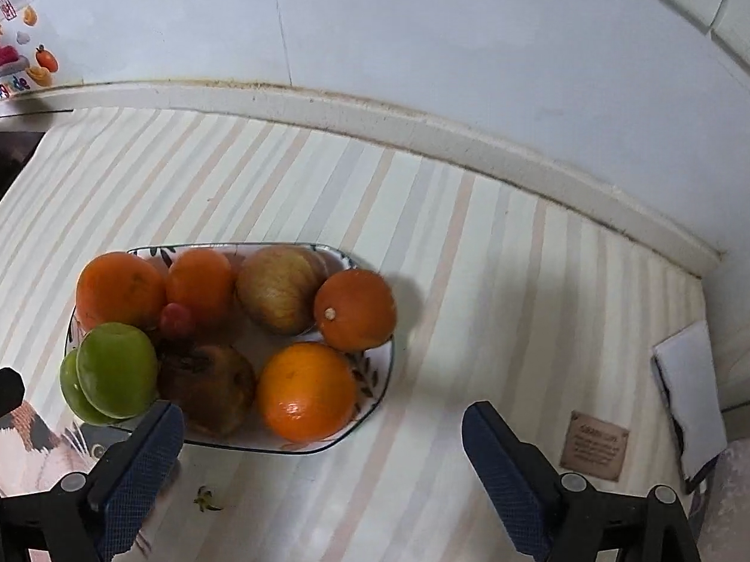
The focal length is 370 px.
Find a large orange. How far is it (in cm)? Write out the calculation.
Location: (305, 386)
Endpoints: (290, 345), (320, 439)
Apparent span = √((320 - 290)² + (439 - 345)²) = 99 px
True span ≈ 6.1 cm
Depth = focal length × true span / apparent span = 370 × 6.1 / 99 = 22.8 cm
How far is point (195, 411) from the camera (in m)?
0.209
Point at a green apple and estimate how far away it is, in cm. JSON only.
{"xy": [116, 365], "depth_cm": 19.1}
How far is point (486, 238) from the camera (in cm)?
31.0
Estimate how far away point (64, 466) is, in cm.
25.5
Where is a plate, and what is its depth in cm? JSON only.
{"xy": [372, 367], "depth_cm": 25.5}
